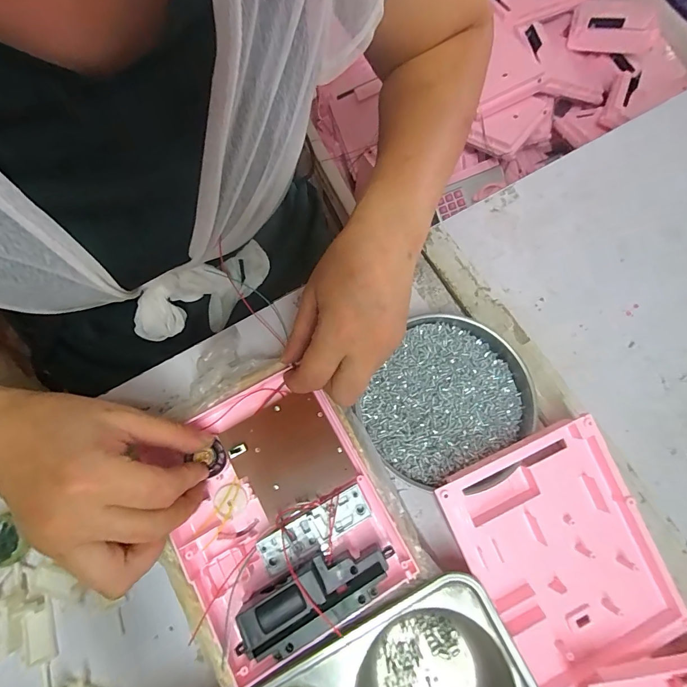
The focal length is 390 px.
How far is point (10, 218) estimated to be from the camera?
18.6cm

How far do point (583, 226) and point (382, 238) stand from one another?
241 mm

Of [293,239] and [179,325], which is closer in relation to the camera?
[179,325]

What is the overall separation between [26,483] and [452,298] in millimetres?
322

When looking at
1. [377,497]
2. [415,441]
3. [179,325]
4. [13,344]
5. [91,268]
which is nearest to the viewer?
[91,268]

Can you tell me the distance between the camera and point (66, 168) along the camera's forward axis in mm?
195

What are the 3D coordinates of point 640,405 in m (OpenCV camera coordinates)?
(0.242, 0.050, 0.323)

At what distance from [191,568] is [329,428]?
126 millimetres

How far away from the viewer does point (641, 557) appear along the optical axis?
0.285 meters

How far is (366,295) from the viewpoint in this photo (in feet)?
0.794

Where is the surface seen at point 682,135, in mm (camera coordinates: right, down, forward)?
(347, -214, 404)

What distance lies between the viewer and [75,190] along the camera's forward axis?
0.204 m

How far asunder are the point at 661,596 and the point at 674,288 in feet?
0.827

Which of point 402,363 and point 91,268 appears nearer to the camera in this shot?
point 91,268

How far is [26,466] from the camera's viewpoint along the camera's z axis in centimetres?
19.3

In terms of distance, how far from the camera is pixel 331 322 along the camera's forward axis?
0.780 ft

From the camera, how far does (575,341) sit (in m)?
0.339

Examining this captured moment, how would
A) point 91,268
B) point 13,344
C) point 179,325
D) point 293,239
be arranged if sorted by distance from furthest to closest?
1. point 13,344
2. point 293,239
3. point 179,325
4. point 91,268

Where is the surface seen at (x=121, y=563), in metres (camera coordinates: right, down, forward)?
(-0.121, 0.119, 0.207)

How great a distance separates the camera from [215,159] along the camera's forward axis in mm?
229

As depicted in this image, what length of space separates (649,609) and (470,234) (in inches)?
12.38

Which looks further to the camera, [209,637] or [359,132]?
[359,132]

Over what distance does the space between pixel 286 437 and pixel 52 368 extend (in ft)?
0.894
